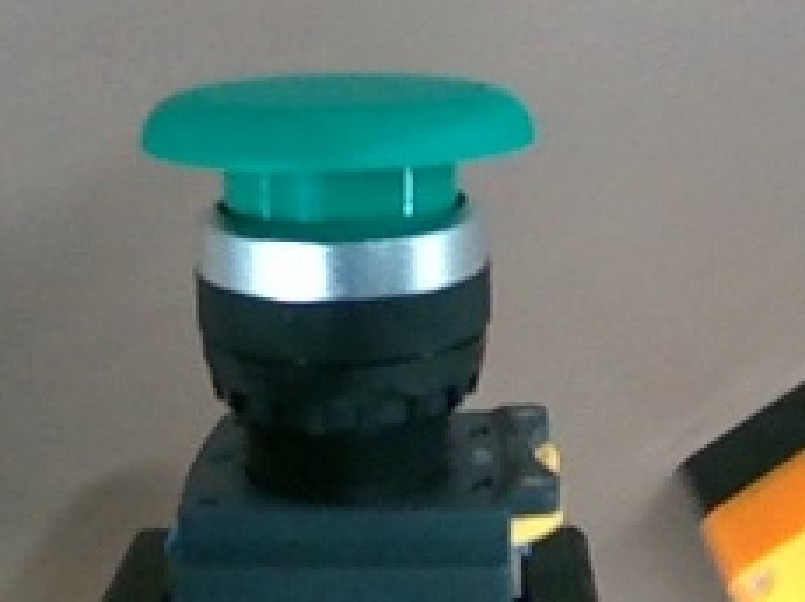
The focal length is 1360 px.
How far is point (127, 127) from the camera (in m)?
0.38
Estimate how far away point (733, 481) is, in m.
0.40
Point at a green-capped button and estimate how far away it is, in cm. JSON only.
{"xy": [323, 152], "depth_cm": 12.7}
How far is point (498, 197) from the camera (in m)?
0.40
